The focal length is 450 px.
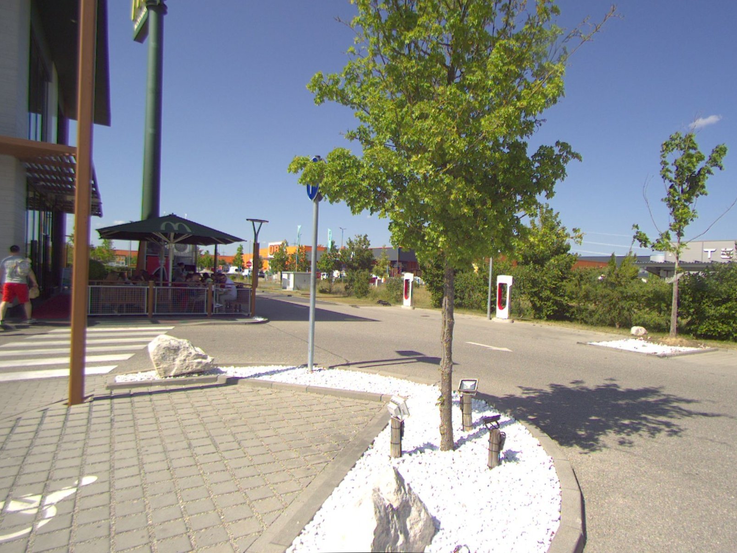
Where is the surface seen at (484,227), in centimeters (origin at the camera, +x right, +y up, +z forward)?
(82, 33, 318)

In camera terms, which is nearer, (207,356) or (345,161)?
(345,161)

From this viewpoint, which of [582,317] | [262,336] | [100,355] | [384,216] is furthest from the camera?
[582,317]

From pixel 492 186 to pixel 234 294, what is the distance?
1276 centimetres

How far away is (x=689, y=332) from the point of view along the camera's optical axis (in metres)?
14.8

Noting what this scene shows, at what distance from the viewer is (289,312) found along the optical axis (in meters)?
16.4

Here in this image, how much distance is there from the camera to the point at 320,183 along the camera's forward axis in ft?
12.0

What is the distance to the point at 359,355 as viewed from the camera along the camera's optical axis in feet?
26.0

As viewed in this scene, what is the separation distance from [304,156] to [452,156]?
1284mm

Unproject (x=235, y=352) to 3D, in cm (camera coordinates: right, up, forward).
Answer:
(-226, -125, 777)

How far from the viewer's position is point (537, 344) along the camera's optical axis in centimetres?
1085

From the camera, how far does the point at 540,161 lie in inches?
157

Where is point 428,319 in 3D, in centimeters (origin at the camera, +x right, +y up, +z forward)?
(219, -153, 1661)

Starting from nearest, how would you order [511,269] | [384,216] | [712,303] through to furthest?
[384,216] → [712,303] → [511,269]

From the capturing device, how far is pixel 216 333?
397 inches

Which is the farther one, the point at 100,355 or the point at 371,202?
the point at 100,355

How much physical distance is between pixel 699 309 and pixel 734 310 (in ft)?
3.20

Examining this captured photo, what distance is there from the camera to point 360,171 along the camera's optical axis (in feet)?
12.1

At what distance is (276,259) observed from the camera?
53815mm

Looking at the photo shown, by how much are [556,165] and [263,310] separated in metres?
13.9

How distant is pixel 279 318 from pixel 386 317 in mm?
4065

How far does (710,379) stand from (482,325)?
8.25 m
